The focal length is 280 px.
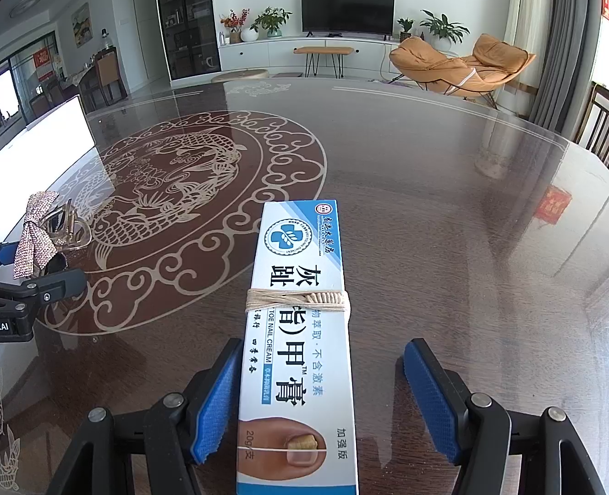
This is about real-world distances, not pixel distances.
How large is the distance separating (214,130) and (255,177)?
155mm

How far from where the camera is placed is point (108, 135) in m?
0.43

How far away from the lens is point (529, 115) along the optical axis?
2.03m

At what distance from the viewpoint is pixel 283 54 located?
100.33 inches

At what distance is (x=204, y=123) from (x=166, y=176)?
14.5 cm

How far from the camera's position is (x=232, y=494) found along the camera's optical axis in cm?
9.0

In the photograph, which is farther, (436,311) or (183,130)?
(183,130)

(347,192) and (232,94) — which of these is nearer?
(347,192)

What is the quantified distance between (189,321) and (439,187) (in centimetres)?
23.6

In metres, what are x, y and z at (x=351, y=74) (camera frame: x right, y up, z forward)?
(0.460, 1.831, 2.514)

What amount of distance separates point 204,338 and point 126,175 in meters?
0.26

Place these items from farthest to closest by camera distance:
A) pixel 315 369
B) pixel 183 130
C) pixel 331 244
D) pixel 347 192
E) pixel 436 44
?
pixel 436 44 > pixel 183 130 > pixel 347 192 > pixel 331 244 > pixel 315 369

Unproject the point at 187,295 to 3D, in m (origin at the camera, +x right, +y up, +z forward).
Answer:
(-0.077, -0.030, 0.170)

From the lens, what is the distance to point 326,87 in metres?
0.46

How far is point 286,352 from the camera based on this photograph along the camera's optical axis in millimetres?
105

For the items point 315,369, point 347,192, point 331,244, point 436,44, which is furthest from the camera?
point 436,44

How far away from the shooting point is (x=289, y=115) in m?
0.36

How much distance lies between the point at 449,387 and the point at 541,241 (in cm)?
20.5

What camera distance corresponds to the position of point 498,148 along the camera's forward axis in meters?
0.30

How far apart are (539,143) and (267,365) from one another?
1.797ft

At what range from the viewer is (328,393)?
9.3 centimetres

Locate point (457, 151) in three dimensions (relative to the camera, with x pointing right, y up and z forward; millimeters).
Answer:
(183, 122, 291)

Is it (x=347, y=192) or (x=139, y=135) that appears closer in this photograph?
(x=347, y=192)
